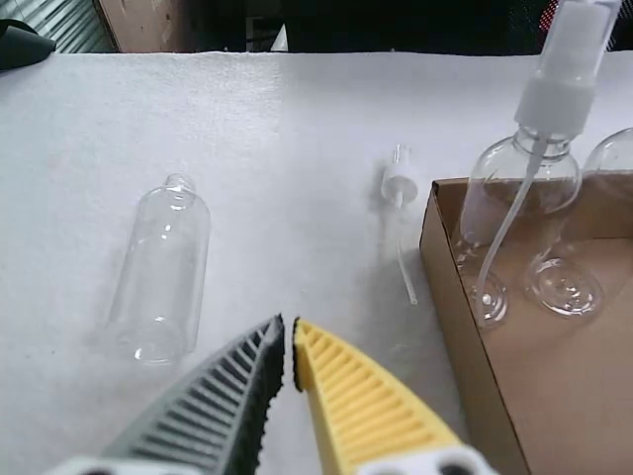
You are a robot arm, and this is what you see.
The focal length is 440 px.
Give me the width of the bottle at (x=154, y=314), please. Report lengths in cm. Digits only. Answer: 4.9
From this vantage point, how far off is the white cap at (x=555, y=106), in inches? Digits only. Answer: 5.9
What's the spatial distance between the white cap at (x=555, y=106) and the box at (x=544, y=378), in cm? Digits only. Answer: 12.9
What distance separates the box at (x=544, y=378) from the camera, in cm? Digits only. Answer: 21.1
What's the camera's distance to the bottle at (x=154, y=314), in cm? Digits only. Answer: 23.9
